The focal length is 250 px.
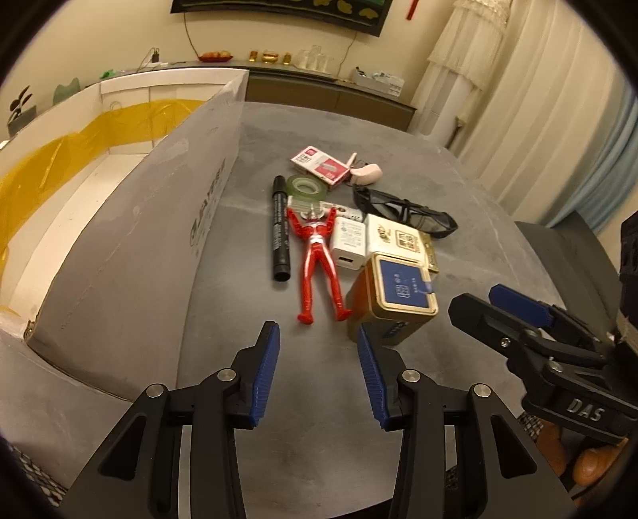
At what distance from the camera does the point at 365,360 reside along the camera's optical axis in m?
0.097

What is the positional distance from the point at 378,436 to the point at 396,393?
0.317 feet

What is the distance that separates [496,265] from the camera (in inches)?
11.79

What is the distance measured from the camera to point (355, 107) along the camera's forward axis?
1.360 m

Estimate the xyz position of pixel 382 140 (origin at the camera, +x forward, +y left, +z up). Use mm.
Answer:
(487, -151, 277)

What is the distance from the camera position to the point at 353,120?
1.784 ft

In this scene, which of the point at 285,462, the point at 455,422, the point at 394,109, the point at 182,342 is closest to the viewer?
the point at 455,422

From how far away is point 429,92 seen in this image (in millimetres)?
1318

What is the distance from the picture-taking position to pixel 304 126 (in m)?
0.427

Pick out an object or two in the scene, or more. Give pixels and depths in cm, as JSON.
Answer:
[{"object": "big white box", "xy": [132, 192], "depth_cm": 6.2}]

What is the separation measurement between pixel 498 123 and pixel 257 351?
205.3 cm

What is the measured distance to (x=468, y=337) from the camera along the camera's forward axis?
0.202m

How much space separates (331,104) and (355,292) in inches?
60.99

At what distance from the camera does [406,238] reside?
229 millimetres

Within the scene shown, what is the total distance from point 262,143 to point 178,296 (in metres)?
0.295

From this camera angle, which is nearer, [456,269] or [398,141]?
[456,269]

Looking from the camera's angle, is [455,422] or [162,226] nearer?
[455,422]

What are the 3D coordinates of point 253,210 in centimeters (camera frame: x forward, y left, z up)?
(23.9, 6.3, 5.5)
